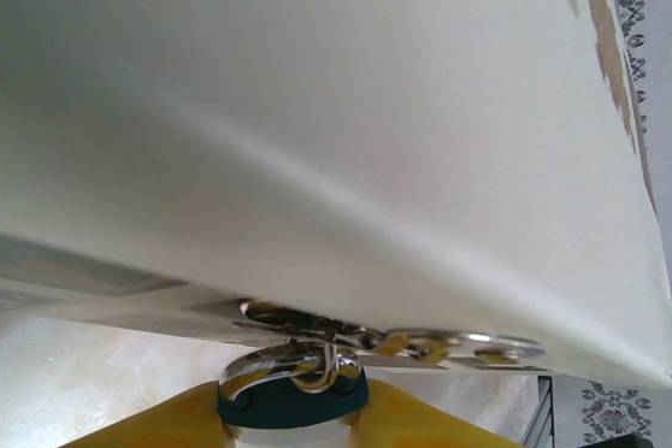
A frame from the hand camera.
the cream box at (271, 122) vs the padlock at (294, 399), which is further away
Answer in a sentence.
The padlock lies farther out.
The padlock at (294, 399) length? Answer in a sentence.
It's 1.0 inches long.
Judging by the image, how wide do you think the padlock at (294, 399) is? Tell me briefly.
0.6 inches, roughly.
